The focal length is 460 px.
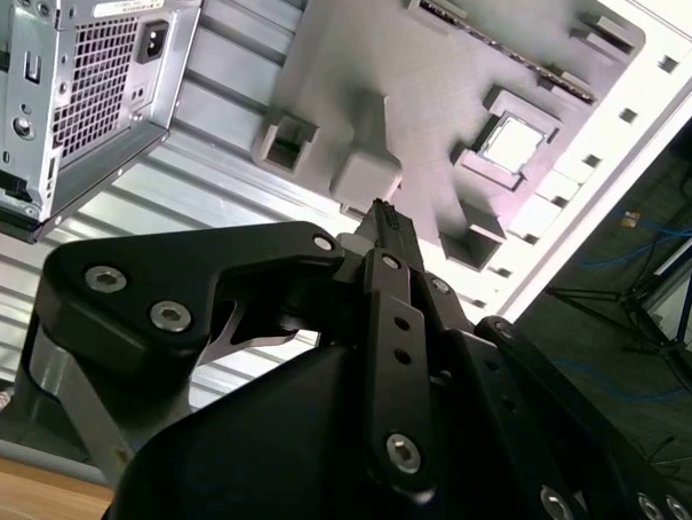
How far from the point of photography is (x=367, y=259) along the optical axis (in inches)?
5.04

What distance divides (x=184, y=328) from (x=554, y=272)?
40.4 centimetres

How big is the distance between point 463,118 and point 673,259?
1.051 meters

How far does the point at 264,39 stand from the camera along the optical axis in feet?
1.055

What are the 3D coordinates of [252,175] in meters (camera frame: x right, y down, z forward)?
(-0.078, -0.070, 0.377)

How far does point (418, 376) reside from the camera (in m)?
0.084

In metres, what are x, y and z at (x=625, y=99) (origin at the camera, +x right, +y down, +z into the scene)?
(0.207, -0.119, 0.330)

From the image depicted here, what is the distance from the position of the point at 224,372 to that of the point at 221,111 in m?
0.285

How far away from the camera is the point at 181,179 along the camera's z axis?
1.253 feet

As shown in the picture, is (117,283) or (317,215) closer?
(117,283)

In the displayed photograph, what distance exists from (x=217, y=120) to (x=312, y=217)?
10.9 cm

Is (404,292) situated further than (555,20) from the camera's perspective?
No

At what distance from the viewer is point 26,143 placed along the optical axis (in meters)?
0.189

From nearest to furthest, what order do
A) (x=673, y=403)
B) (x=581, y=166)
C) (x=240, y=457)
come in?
1. (x=240, y=457)
2. (x=581, y=166)
3. (x=673, y=403)

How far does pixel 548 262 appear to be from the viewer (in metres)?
0.410

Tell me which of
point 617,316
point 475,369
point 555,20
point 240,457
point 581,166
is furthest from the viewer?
point 617,316

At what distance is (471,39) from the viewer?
309 mm

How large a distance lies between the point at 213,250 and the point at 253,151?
284mm

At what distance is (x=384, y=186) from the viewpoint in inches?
8.63

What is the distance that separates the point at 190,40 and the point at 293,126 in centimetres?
9.1

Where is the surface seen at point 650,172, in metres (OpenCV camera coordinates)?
(0.840, -0.242, 1.227)

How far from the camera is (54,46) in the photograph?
0.552ft

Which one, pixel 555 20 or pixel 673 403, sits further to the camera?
pixel 673 403
